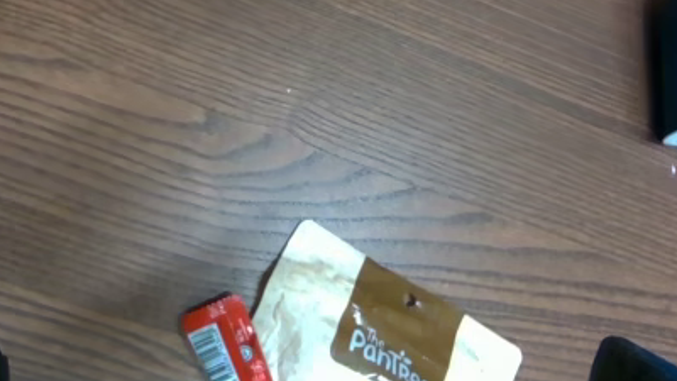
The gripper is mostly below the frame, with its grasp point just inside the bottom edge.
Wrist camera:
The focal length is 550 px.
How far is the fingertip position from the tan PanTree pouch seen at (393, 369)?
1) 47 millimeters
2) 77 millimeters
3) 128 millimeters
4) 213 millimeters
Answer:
4)
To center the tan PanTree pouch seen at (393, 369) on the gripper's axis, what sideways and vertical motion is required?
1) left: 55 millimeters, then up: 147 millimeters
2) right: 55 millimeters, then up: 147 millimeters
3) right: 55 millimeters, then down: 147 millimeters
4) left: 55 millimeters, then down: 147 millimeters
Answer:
3)
